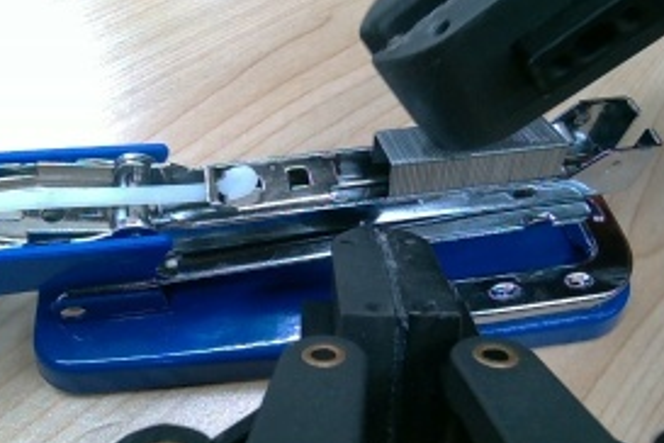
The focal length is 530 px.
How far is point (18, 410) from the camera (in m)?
0.11
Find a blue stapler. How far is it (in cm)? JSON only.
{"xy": [120, 232], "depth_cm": 9.5}
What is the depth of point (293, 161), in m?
0.11
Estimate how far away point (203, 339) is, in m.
0.11
